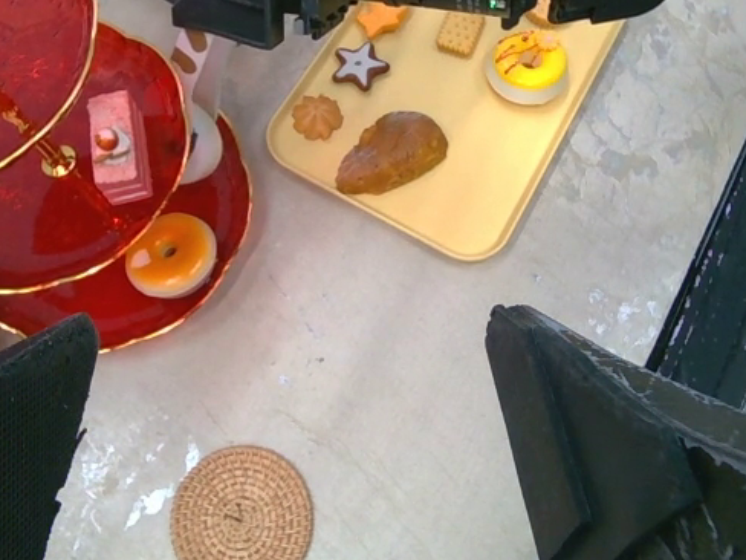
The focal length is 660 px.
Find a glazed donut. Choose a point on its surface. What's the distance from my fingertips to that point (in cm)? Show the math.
Where the fingertips would meet: pixel (302, 323), depth ≈ 14.8 cm
Glazed donut: pixel (171, 254), depth ≈ 50.0 cm
Forward = object depth - fingertip depth = 50.0 - 14.8 = 35.2 cm
Right of the fingertips ≈ -11.8 cm
Down from the fingertips ≈ 0.8 cm
Total distance = sqrt(forward^2 + right^2 + down^2) = sqrt(35.2^2 + (-11.8)^2 + 0.8^2) = 37.1 cm
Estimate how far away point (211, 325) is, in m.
0.51
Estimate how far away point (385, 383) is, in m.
0.49
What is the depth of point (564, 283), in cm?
50.9
